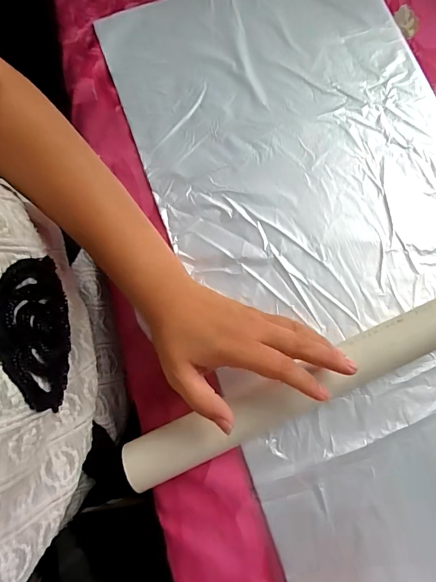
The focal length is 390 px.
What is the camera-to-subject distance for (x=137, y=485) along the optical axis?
0.315 meters

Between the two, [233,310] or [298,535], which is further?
[298,535]

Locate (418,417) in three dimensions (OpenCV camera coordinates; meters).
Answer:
(0.178, 0.108, 0.321)

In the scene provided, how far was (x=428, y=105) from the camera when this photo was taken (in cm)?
36.5

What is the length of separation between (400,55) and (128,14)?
0.292 m

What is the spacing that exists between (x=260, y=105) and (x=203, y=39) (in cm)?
10.0

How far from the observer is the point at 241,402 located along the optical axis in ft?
1.040

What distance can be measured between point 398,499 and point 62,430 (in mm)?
274

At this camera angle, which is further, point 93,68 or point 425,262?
point 93,68

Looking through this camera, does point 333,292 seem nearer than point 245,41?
Yes

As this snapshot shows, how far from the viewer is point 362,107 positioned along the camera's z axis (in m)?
0.373

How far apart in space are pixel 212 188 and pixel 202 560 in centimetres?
32.5

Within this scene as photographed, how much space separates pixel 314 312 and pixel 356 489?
152mm

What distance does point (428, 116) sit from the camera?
364mm

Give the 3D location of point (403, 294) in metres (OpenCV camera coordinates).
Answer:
(0.177, 0.002, 0.343)

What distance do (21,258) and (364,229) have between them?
0.931 ft

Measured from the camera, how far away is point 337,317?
348 millimetres

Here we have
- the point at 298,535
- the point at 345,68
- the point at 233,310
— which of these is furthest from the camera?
the point at 345,68

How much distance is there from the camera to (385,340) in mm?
310

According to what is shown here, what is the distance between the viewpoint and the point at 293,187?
0.371 metres

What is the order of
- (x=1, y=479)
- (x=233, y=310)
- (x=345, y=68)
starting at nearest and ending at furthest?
(x=1, y=479) → (x=233, y=310) → (x=345, y=68)

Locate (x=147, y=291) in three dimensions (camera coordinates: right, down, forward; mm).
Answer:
(-46, -1, 286)

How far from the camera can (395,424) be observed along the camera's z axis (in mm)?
323
